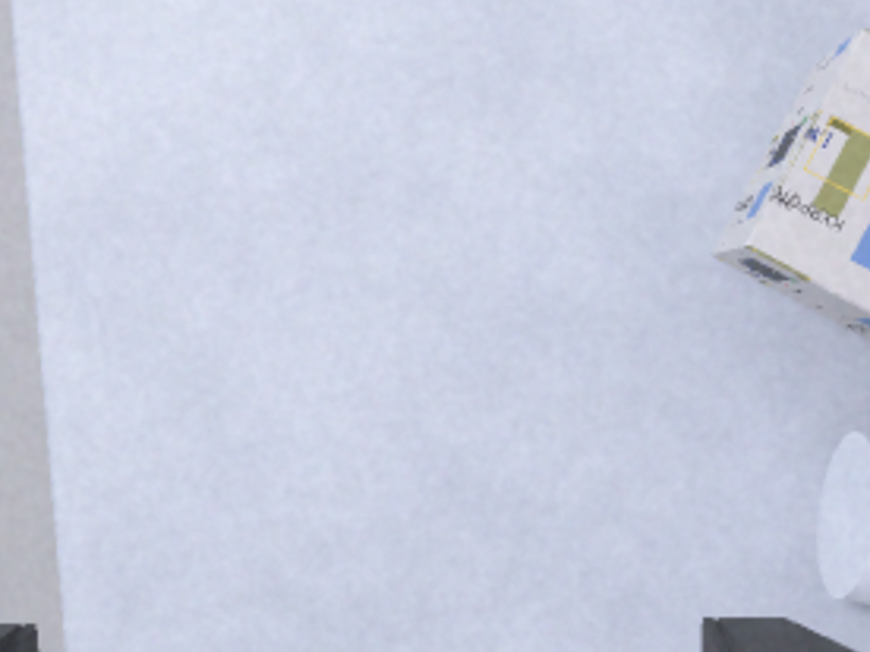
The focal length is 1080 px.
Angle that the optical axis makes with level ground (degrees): 87 degrees
